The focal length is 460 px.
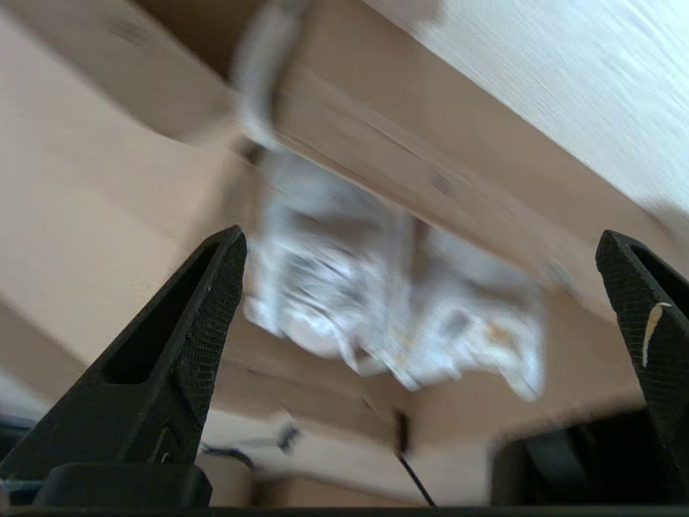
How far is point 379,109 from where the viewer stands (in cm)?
21.8

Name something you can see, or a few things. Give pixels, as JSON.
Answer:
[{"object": "blurred shoes", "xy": [384, 317]}]

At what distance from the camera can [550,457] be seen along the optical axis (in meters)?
0.49

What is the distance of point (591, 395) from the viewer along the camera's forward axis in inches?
12.54

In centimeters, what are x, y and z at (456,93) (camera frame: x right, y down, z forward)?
(6.7, -9.9, 27.1)

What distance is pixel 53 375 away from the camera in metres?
0.42

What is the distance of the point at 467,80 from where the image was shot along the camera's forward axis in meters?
0.29

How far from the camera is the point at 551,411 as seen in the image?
34.7 centimetres

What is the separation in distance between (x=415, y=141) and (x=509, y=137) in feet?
0.30

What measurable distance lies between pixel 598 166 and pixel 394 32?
184 mm

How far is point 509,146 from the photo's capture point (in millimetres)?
277

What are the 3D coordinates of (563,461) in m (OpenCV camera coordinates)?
(0.240, 0.222, 0.482)

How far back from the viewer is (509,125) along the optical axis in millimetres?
290
